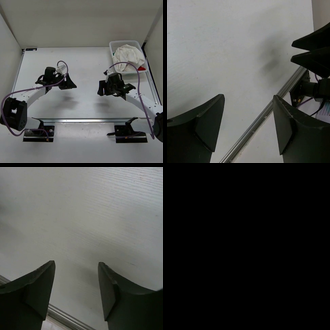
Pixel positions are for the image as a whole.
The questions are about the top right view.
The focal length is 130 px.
1. Quick one: depth of the black mount near (x=301, y=91), in mm?
Around 539 millimetres
2. If I'm looking through this camera, how far away is the spot at (x=308, y=28), in mm?
Around 568 millimetres
3. What is the depth value of the metal rail near (x=259, y=122), in mm?
Around 380 millimetres
